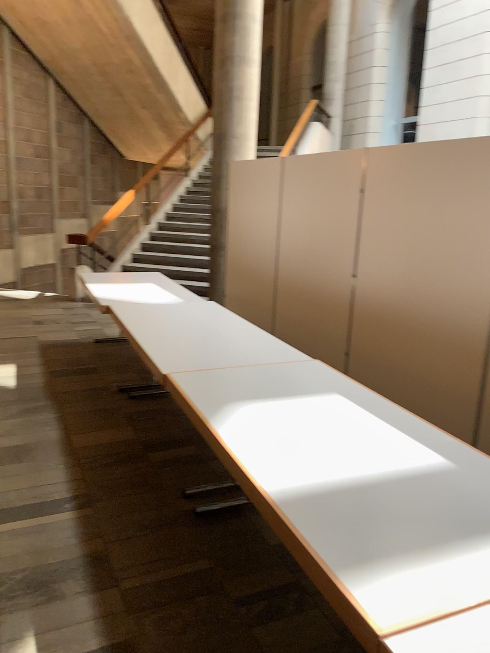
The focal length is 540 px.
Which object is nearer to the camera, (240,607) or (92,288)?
(240,607)

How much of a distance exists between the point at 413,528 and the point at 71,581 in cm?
150

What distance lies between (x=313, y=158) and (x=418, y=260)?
1.51 m

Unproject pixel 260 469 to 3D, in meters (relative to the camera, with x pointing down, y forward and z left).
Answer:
(0.48, 1.74, -0.05)

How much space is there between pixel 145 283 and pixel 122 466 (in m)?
2.17

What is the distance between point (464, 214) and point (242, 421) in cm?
181

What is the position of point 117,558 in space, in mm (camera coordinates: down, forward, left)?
(1048, 2377, 554)

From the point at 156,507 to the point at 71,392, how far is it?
1.78 meters

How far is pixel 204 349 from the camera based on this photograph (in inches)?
119

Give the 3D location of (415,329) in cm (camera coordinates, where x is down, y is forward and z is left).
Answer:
(6, 342, -108)

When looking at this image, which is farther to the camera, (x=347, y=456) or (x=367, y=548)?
(x=347, y=456)

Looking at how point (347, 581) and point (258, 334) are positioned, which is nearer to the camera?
point (347, 581)

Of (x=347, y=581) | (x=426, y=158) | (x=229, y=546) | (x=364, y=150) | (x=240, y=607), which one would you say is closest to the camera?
(x=347, y=581)

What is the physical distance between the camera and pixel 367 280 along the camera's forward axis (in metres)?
3.84

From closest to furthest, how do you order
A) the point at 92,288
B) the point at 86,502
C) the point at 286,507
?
the point at 286,507 < the point at 86,502 < the point at 92,288

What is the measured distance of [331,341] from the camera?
4316 mm

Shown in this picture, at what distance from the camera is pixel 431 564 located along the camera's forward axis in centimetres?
129

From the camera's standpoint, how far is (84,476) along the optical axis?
3029mm

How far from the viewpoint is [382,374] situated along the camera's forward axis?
3.74m

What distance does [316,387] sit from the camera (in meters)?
2.49

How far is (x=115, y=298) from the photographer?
4227 millimetres

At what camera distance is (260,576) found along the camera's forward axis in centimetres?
231

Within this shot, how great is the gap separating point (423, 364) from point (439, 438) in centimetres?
146
